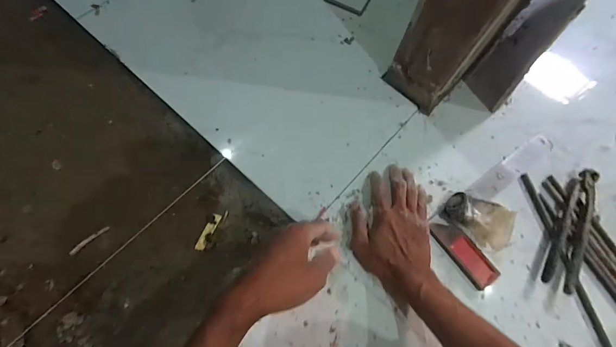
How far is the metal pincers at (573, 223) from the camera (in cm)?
52.5
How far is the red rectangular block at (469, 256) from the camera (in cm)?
50.3
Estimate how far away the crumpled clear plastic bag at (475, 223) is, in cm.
50.5
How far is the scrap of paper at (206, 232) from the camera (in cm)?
52.2
